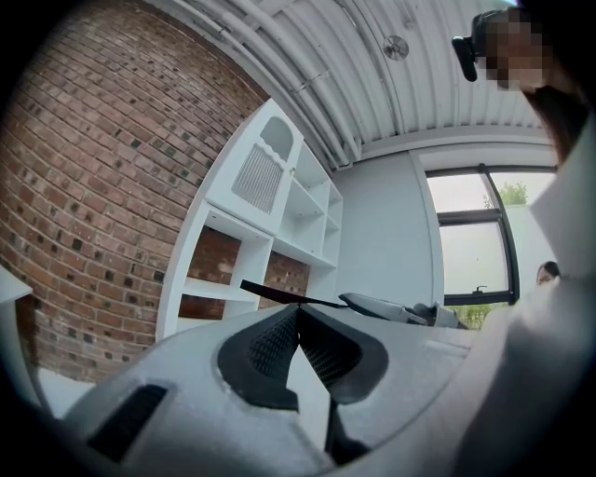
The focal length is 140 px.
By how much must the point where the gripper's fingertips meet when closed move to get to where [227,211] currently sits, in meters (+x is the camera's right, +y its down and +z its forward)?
(-0.223, -0.131, 0.290)

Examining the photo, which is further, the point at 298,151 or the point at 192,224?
the point at 298,151

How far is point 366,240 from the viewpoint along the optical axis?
4.111 ft

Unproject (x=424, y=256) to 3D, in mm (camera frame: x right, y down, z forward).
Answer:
(1047, 168, 933)

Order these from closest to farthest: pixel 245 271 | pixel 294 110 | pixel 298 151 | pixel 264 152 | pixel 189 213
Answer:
pixel 189 213, pixel 264 152, pixel 245 271, pixel 298 151, pixel 294 110

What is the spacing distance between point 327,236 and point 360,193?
73.2 centimetres

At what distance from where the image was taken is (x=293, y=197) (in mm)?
829

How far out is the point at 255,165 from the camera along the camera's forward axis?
0.488 metres

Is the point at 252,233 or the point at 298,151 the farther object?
the point at 298,151

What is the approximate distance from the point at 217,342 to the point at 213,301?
2.395 feet

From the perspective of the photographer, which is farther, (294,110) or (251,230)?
(294,110)

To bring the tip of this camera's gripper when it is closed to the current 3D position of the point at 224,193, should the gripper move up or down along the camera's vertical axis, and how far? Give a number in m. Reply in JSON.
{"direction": "up", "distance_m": 0.183}

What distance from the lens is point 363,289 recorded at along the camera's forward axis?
3.644 ft

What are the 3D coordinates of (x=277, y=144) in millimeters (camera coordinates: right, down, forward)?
(-94, -430, 587)

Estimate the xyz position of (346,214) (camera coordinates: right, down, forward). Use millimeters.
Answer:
(528, -236, 1464)

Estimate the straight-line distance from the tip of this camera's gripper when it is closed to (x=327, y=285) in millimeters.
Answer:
1020

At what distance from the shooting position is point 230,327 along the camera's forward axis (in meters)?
0.067

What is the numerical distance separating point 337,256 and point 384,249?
0.465 metres

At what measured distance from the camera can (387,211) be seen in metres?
1.240

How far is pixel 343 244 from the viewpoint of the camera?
135.9 centimetres

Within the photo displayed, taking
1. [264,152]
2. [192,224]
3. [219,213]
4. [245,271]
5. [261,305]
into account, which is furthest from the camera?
[261,305]

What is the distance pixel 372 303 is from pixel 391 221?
1.334m

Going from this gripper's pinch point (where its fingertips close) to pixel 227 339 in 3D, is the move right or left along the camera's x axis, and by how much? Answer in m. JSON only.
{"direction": "left", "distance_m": 0.043}

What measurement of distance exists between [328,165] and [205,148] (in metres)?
1.533

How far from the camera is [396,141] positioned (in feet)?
4.215

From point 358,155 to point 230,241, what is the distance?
60.60 inches

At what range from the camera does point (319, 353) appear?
7.7 centimetres
